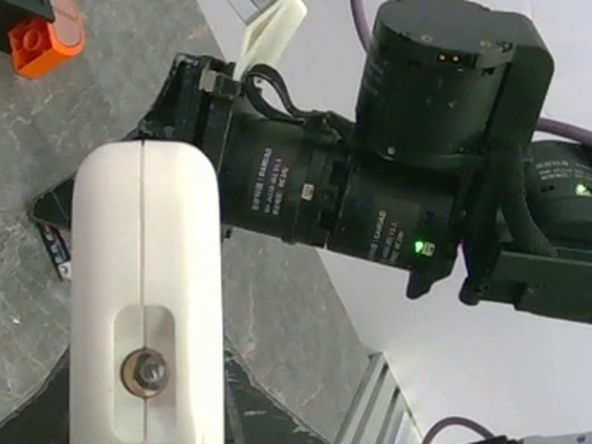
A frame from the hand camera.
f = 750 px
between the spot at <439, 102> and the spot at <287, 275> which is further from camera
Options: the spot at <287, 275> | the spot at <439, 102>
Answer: the spot at <287, 275>
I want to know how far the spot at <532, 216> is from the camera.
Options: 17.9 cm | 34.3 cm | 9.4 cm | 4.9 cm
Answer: 34.3 cm
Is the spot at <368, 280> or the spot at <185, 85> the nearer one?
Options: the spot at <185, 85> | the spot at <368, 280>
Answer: the spot at <185, 85>
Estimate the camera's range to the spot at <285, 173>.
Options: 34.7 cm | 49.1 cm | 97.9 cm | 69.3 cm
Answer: 34.7 cm
